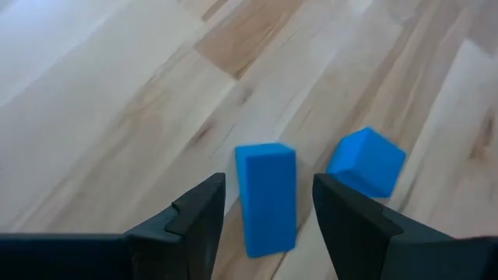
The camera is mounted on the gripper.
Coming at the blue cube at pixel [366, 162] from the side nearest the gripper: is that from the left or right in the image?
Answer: left
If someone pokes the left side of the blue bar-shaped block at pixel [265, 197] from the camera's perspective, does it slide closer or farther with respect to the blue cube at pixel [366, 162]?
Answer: closer
